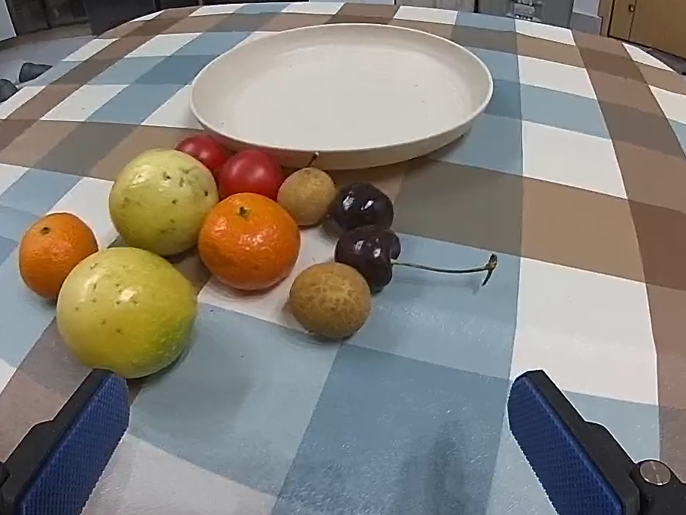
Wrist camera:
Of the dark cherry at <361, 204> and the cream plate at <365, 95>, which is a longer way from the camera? The cream plate
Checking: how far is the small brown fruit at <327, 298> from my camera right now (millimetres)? 177 mm
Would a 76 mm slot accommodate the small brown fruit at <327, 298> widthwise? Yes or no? Yes
